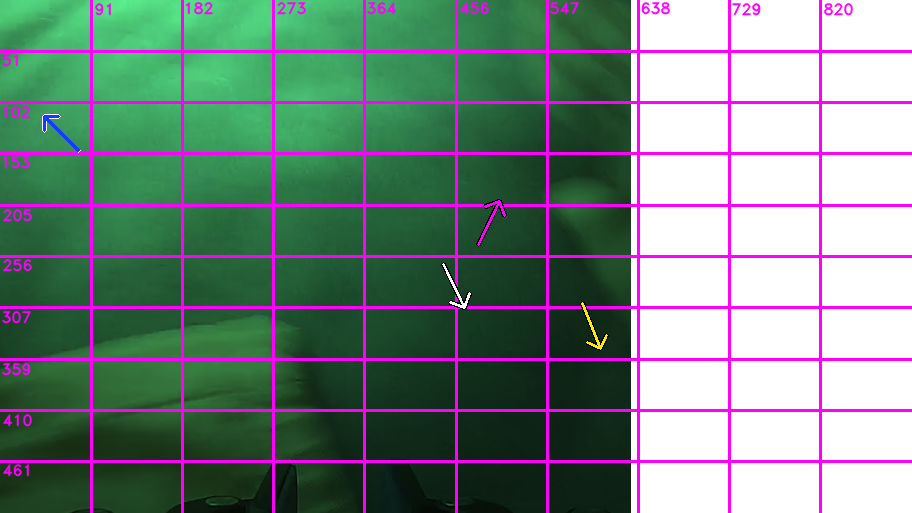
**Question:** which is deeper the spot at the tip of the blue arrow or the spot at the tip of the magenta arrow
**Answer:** The spot at the tip of the blue arrow

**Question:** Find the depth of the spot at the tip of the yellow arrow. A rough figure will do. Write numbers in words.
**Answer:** Twenty-four centimetres

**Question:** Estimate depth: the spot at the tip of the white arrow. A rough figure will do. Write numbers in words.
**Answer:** Twenty-six centimetres

